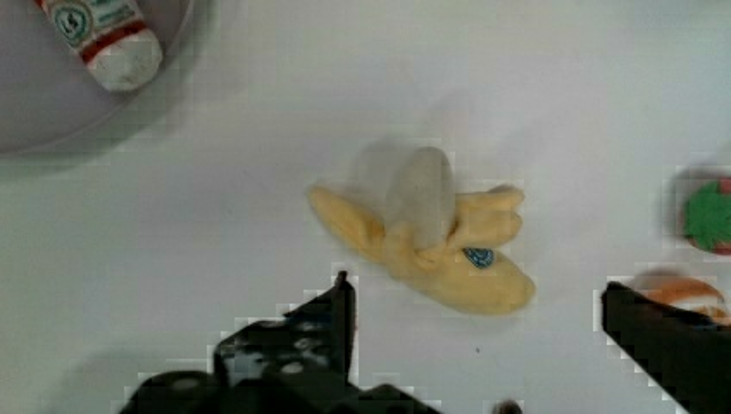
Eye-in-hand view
(1) Which is nearer to us in this shot, the surface at (x=300, y=135) or the surface at (x=190, y=373)? Reply in plain English.
Solution: Looking at the surface at (x=300, y=135) and the surface at (x=190, y=373), what sits nearer the lens is the surface at (x=190, y=373).
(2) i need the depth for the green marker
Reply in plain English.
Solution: I can't answer that: there isn't a green marker in the photo.
(3) How far does the surface at (x=483, y=188) lie from the point of view of this shot? Reply in plain English.
Solution: The depth of the surface at (x=483, y=188) is 31.0 centimetres.
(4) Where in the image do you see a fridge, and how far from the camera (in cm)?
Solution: I'd need a view that shows the fridge, and this one doesn't.
(5) Locate a banana with one point.
Solution: (x=431, y=240)
